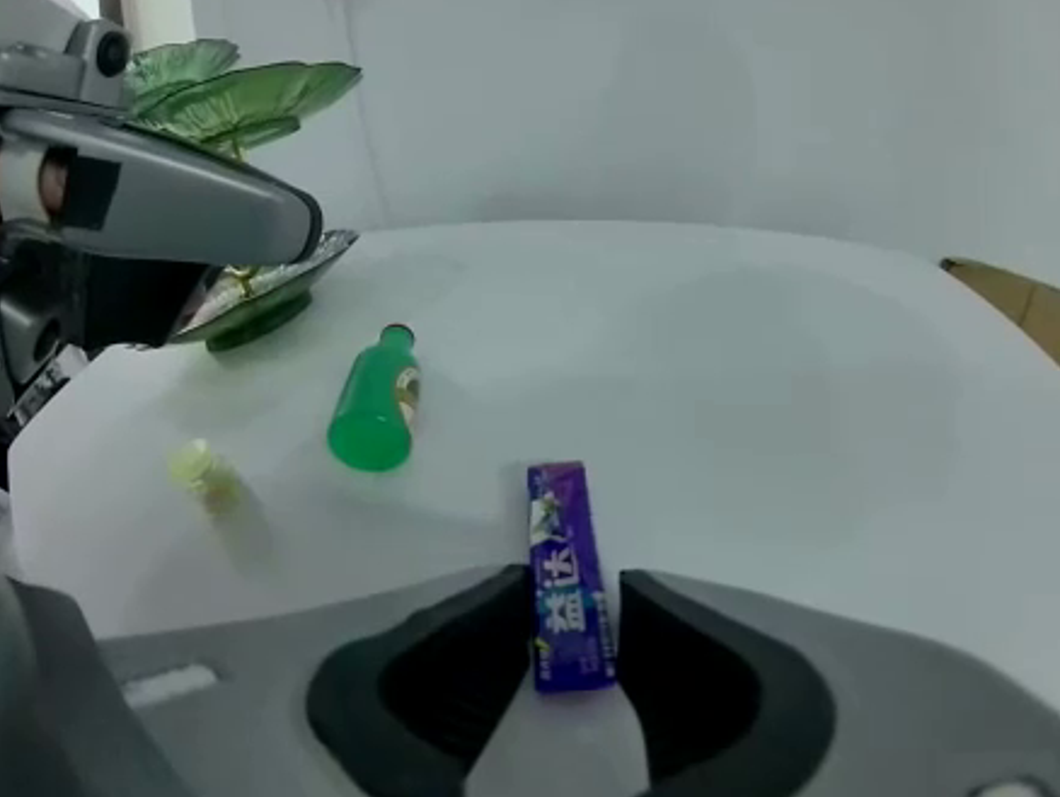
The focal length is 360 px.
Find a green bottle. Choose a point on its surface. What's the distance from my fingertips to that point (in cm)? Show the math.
Where the fingertips would meet: at (541, 564), depth ≈ 10.7 cm
Green bottle: at (373, 408), depth ≈ 13.9 cm
Forward = object depth - fingertip depth = 13.9 - 10.7 = 3.2 cm
Right of the fingertips ≈ -7.0 cm
Down from the fingertips ≈ -4.7 cm
Straight-line distance = sqrt(forward^2 + right^2 + down^2) = sqrt(3.2^2 + (-7.0)^2 + (-4.7)^2) = 9.0 cm
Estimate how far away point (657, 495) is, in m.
0.14
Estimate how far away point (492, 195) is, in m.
0.56
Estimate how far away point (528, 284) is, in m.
0.30
